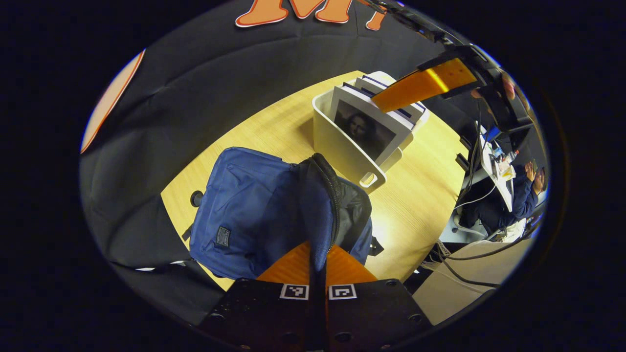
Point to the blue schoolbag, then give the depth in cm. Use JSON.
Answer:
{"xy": [244, 210], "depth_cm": 31.0}

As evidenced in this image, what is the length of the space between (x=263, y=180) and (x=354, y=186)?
205 mm

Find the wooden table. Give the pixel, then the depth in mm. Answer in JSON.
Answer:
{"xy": [420, 195], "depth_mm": 415}

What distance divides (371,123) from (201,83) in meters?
0.377

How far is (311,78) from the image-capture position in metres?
0.510

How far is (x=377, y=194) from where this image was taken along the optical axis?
1.362 ft

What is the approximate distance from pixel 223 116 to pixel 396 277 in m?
0.750

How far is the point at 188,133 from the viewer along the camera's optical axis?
31.4 cm

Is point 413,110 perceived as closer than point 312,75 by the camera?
Yes

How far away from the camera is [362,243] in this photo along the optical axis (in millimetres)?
314

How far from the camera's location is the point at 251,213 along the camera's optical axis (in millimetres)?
310

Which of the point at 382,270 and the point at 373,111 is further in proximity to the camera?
the point at 382,270

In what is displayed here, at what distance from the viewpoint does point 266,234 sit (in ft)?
0.962

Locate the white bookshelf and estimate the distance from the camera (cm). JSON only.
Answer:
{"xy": [343, 151], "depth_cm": 34.1}

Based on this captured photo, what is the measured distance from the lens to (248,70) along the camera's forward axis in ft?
0.915

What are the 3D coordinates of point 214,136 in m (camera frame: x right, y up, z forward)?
(-0.322, 0.156, 0.427)

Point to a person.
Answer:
[525,190]

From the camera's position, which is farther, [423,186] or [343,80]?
[343,80]

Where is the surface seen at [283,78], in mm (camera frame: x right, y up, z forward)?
(-93, 364, 406)

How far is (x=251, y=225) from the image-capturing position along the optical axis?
301 mm

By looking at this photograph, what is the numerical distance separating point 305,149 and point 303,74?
0.322m
